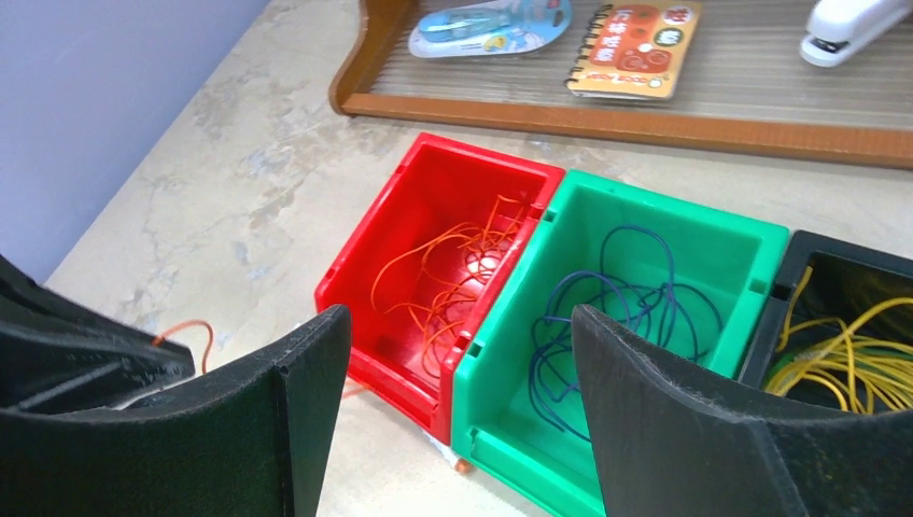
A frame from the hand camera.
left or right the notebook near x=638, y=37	right
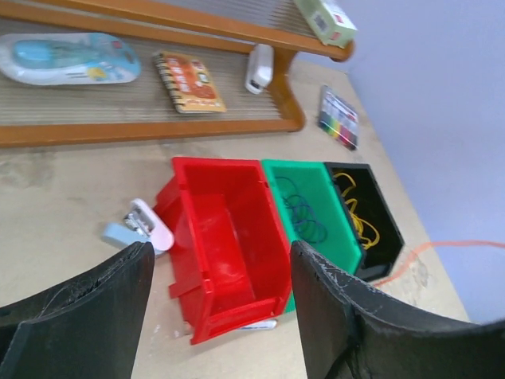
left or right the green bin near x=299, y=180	right
